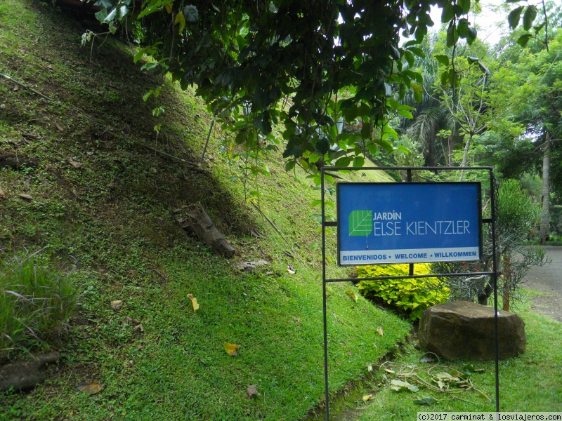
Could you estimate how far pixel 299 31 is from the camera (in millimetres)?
3197

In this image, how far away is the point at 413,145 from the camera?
1165 cm

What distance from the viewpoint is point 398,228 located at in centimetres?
286

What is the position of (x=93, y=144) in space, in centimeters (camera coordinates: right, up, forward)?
(-199, 70, 445)

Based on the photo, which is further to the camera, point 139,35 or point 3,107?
point 139,35

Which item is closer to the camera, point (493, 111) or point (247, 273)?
point (247, 273)

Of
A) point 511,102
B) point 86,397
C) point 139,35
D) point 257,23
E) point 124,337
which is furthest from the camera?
point 511,102

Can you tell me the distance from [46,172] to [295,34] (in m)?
2.53

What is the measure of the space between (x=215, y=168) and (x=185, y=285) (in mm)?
2325

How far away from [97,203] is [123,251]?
604 millimetres

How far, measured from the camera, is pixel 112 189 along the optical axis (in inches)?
163

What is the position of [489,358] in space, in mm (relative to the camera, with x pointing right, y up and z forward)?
(2159, -1535, 4344)

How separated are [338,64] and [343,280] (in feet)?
5.14

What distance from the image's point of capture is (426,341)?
4531 millimetres

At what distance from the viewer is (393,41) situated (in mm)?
2938

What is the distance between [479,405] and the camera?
3377 mm

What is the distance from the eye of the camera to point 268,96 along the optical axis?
126 inches

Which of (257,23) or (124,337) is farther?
(257,23)

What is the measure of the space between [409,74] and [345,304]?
2.80 m

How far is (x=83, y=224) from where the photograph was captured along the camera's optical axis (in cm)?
363

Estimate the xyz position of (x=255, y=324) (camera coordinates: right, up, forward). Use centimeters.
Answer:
(-23, -102, 375)

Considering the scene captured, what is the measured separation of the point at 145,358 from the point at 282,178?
4.52 metres

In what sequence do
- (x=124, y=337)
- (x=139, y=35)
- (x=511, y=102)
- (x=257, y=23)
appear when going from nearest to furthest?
(x=124, y=337)
(x=257, y=23)
(x=139, y=35)
(x=511, y=102)
